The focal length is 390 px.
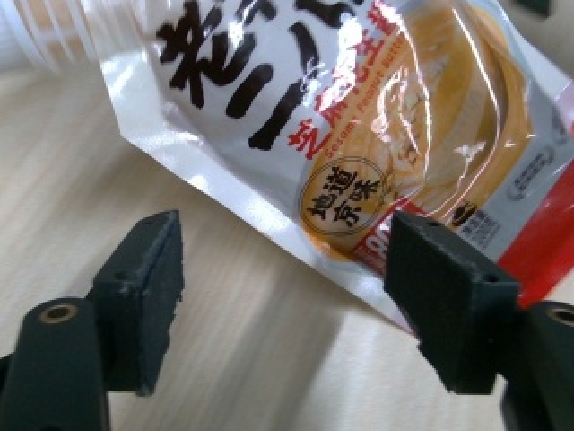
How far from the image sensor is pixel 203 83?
3.86 inches

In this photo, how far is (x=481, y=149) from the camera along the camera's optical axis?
113mm

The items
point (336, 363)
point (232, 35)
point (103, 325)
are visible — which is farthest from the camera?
point (336, 363)

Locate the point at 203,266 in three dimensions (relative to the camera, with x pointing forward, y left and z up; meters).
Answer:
(0.115, 0.025, -0.015)

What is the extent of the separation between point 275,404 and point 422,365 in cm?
4.8

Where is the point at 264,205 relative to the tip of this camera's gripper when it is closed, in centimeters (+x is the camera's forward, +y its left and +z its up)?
(-0.2, 0.6, 1.0)

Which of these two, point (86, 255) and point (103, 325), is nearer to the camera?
point (103, 325)

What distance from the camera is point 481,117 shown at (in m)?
0.111

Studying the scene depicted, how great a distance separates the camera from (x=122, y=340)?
0.064 m

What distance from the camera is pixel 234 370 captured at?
4.18 inches

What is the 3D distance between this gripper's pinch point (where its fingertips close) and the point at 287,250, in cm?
0.3

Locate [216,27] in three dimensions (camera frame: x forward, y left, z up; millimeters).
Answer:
(94, 17, 46)

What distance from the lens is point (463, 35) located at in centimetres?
10.6

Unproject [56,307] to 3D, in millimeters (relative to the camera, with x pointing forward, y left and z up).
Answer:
(60, 38, -15)

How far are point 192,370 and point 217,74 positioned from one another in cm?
7.8

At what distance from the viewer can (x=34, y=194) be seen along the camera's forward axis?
0.356 ft

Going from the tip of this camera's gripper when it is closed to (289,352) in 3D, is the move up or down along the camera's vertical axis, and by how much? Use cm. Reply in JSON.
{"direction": "down", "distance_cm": 3.2}

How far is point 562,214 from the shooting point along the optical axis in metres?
0.117

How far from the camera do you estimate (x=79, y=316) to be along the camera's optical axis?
59 mm

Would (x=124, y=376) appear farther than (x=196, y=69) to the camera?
No

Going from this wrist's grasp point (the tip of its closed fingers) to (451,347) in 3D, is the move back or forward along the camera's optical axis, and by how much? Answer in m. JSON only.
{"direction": "back", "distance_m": 0.042}

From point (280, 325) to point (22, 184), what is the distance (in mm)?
87

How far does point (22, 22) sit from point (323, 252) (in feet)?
0.310

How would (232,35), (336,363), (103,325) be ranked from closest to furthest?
(103,325) → (232,35) → (336,363)

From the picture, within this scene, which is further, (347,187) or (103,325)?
(347,187)

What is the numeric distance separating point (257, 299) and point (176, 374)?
31 mm

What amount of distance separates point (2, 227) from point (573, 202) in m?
0.161
